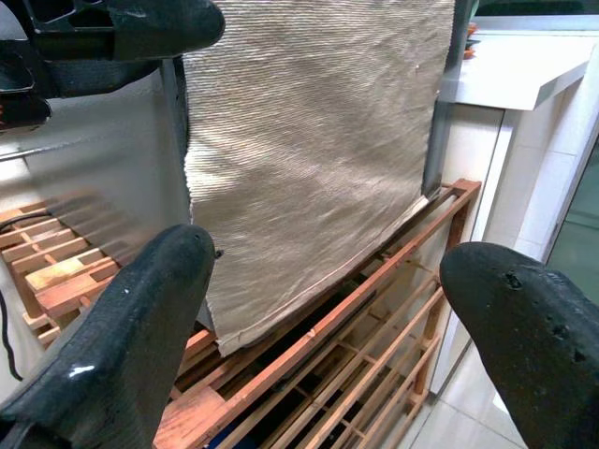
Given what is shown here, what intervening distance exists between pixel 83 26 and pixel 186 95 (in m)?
0.098

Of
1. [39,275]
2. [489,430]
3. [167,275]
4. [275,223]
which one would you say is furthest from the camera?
[489,430]

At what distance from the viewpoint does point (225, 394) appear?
28.9 centimetres

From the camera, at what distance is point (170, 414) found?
0.841 feet

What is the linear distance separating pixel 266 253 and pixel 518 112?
49.3 cm

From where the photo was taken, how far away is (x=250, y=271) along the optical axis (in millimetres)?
272

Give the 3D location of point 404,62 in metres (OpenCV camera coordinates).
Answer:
(0.098, -0.144, 0.337)

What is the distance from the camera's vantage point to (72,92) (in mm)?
145

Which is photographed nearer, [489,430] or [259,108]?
[259,108]

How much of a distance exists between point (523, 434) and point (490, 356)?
0.015 m

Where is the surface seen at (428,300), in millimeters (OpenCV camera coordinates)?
(224, 137, 633)

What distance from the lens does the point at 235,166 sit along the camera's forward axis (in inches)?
9.02

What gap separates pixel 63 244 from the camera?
1.537 feet

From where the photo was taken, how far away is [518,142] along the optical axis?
63.2 cm

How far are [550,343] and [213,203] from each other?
195 millimetres

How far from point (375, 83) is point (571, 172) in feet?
2.880

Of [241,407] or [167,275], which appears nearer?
[167,275]

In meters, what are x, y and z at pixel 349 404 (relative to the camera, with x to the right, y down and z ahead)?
(0.066, 0.230, 0.464)

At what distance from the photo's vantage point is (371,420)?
699mm

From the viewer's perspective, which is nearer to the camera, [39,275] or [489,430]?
[39,275]

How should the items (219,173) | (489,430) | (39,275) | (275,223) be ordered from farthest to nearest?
(489,430) → (39,275) → (275,223) → (219,173)

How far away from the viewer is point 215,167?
8.84 inches

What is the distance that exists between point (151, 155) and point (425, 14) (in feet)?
0.908
